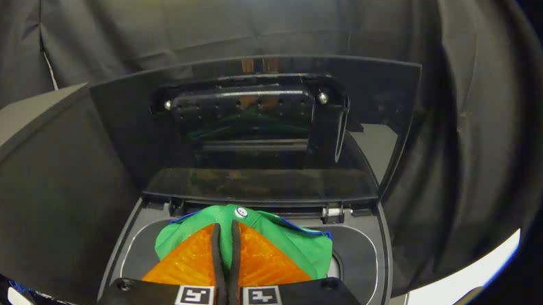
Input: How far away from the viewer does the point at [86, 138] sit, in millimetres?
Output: About 217 millimetres.
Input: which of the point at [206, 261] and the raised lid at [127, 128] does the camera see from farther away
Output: The raised lid at [127, 128].
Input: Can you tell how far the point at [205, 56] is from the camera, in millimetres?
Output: About 683 millimetres.
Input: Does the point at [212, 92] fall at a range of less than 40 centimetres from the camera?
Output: Yes.
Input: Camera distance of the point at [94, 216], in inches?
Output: About 9.0 inches.
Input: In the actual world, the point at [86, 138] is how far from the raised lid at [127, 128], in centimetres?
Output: About 6.1 centimetres.
